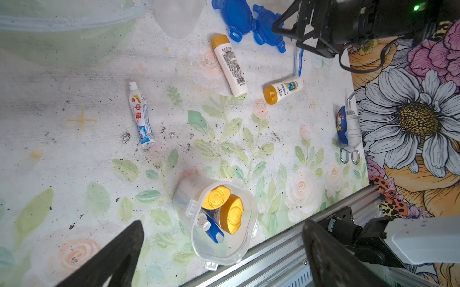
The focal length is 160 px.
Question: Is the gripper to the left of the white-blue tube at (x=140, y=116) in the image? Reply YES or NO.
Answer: NO.

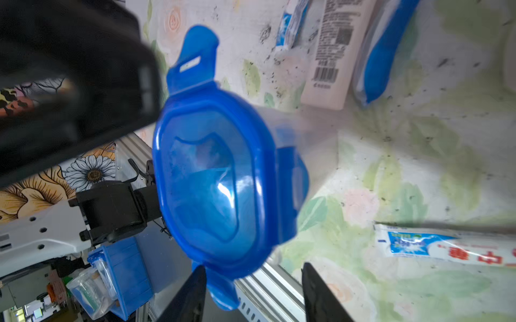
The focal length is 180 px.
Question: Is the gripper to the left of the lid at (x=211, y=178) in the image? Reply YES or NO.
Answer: NO.

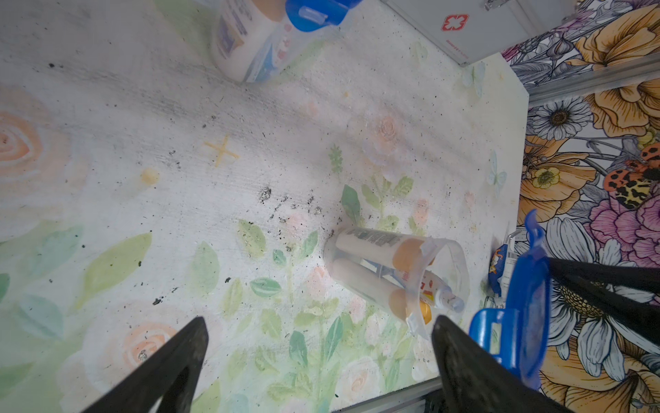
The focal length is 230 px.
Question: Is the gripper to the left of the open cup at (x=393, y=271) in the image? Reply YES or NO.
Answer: YES.

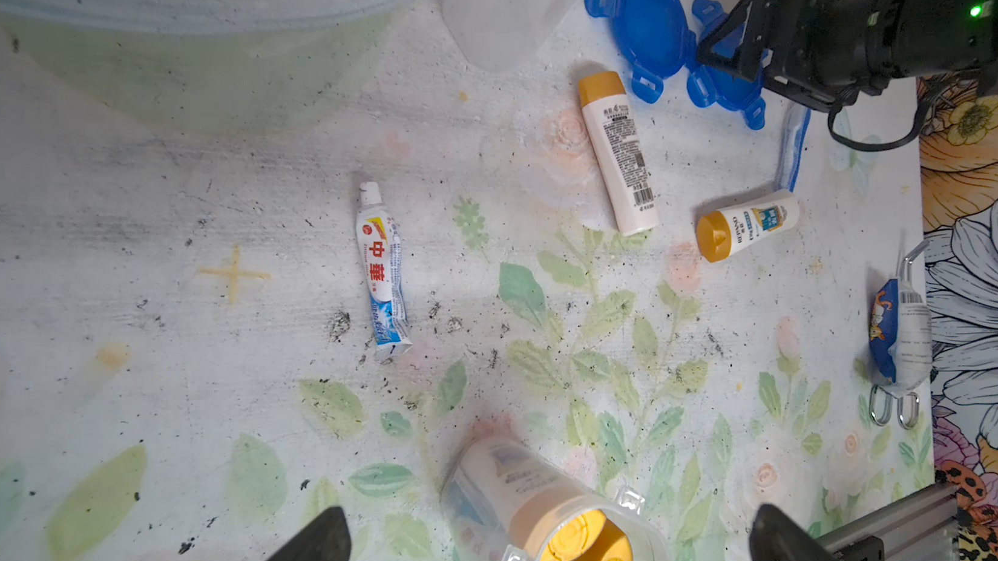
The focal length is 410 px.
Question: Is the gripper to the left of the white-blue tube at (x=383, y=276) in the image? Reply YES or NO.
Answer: NO.

